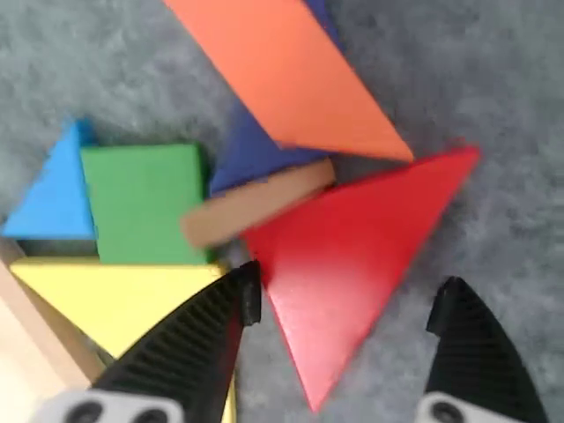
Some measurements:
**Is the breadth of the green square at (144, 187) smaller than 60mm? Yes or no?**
yes

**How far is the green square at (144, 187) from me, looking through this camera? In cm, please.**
I'd say 11.8cm.

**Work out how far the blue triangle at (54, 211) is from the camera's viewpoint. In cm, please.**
The camera is 12.3cm from the blue triangle at (54, 211).

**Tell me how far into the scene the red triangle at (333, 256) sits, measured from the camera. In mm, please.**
Depth: 114mm.

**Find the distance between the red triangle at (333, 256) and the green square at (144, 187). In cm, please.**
I get 5.9cm.

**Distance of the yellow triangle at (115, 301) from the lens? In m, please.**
It's about 0.128m away.

